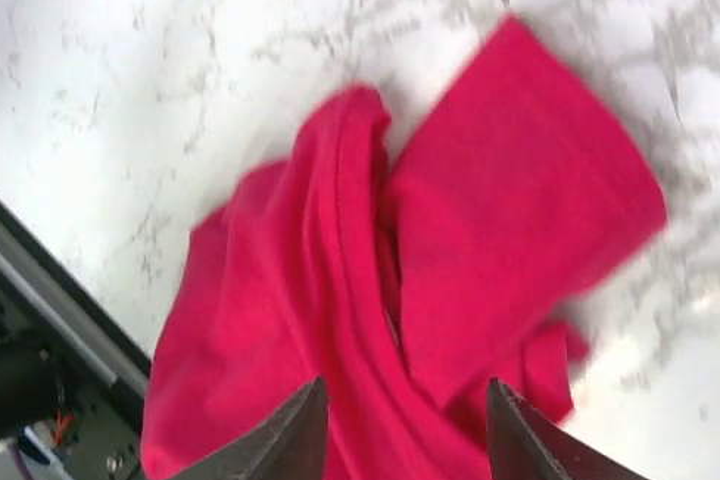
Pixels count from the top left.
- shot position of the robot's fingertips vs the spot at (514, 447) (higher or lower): higher
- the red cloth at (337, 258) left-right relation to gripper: left
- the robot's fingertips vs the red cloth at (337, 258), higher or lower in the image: lower
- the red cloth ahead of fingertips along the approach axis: 109 mm
